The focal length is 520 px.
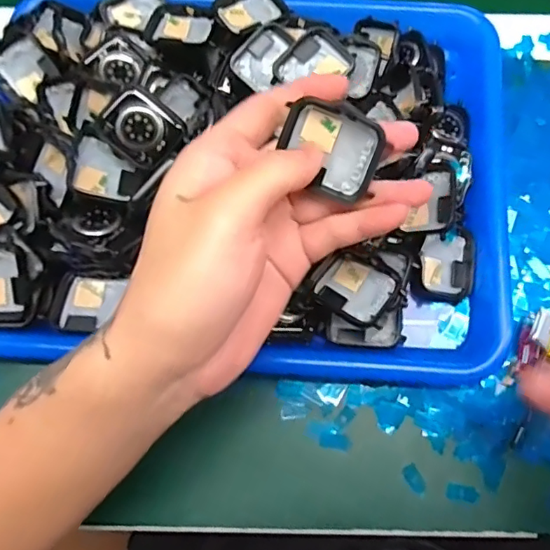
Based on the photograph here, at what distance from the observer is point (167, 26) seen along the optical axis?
340 mm

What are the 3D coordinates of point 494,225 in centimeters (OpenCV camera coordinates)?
(12.9, -2.9, 28.8)

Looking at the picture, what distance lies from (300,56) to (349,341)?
6.82 inches

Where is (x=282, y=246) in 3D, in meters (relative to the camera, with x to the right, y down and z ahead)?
(0.004, -0.013, 0.238)

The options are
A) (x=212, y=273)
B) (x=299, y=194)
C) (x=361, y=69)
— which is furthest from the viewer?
(x=361, y=69)

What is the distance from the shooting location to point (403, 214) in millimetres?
215

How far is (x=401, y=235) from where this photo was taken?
0.291 meters

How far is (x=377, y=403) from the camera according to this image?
11.72 inches

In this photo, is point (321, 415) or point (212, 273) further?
point (321, 415)

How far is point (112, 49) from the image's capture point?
328mm

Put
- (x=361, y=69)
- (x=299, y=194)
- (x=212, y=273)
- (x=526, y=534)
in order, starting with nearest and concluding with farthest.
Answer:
(x=212, y=273)
(x=299, y=194)
(x=526, y=534)
(x=361, y=69)

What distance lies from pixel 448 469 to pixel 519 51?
283 mm

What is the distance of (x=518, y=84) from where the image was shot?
0.332 m

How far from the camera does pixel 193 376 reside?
0.215 m

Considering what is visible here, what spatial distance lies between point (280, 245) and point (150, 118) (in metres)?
0.121

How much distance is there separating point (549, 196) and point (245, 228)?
22.3cm

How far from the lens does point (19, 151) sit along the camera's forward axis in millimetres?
325

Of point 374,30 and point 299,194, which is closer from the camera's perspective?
point 299,194

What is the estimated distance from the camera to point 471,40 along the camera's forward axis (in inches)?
12.58

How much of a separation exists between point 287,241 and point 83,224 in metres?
0.127

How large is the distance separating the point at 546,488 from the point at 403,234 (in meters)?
0.158

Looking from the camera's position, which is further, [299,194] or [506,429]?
[506,429]

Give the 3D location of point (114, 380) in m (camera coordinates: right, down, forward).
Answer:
(-0.057, 0.037, 0.205)
